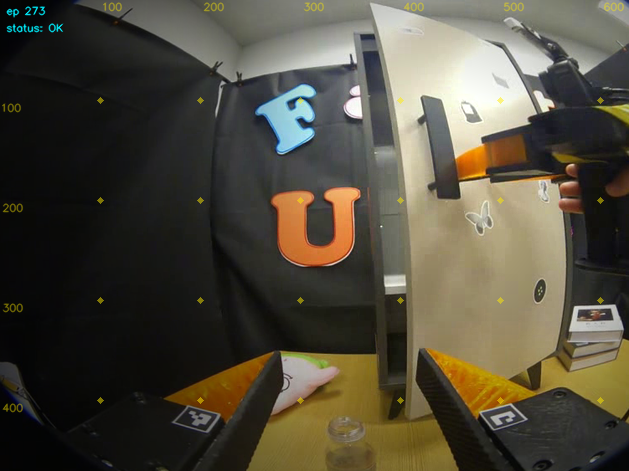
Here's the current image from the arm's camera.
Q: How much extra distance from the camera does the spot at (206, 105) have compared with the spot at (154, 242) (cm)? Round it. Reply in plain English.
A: It's 17 centimeters deeper.
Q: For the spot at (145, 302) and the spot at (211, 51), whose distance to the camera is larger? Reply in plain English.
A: The spot at (211, 51) is further away.
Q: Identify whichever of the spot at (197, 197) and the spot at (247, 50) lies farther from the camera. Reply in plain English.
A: the spot at (247, 50)
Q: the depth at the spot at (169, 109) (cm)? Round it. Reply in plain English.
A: Roughly 75 centimeters.
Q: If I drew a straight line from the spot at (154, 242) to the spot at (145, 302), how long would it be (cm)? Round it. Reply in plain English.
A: About 21 centimeters apart.
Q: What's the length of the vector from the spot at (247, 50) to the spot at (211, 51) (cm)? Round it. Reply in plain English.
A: Estimated: 35 centimeters.
